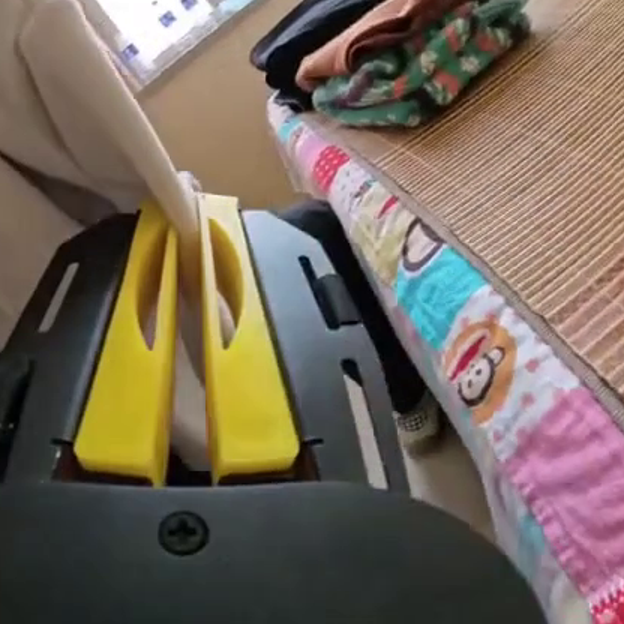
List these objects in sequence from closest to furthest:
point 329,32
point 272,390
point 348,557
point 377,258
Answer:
point 348,557, point 272,390, point 377,258, point 329,32

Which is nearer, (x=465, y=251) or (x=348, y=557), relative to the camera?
(x=348, y=557)

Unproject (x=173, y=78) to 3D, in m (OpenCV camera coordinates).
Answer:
(-0.575, -1.018, 1.577)

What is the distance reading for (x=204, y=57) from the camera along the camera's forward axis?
155.1cm

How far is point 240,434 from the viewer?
70mm

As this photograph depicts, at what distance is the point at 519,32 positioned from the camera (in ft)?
1.782

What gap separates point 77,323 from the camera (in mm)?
74

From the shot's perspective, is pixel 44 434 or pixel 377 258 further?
pixel 377 258

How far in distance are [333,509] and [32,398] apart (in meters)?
0.052

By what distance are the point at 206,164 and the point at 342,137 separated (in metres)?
1.275

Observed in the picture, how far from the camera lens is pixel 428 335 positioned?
40.1 centimetres

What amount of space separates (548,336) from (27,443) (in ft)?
1.073

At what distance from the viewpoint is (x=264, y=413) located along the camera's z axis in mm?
73

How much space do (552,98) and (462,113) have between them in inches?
5.16

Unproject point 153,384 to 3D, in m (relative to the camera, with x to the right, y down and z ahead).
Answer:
(-0.027, 0.014, 0.071)

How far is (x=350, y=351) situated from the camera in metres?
0.085

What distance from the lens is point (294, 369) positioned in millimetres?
80

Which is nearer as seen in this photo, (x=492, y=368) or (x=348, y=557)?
(x=348, y=557)

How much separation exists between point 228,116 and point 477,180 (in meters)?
1.555

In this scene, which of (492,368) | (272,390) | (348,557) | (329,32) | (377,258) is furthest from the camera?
(329,32)

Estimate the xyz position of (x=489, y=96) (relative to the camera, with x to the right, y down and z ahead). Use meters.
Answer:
(0.264, -0.274, 0.524)

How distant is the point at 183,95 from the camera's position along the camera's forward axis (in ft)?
5.335

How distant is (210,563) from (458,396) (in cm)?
34.0
